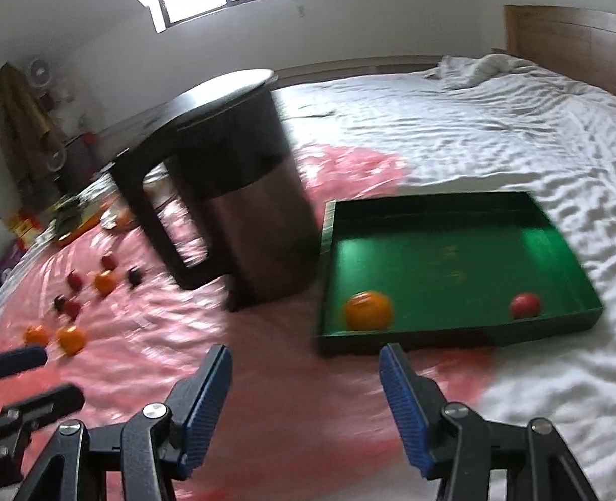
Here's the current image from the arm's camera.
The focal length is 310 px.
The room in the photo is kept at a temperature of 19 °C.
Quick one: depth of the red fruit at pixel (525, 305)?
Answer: It's 9.3 inches away.
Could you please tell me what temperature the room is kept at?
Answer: 19 °C
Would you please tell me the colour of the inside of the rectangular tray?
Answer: The inside of the tray is green.
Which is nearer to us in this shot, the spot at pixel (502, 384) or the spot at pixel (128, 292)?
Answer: The closer one is the spot at pixel (502, 384).
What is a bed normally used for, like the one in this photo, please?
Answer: Sleeping or resting
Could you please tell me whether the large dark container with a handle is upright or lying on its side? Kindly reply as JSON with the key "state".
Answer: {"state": "upright"}
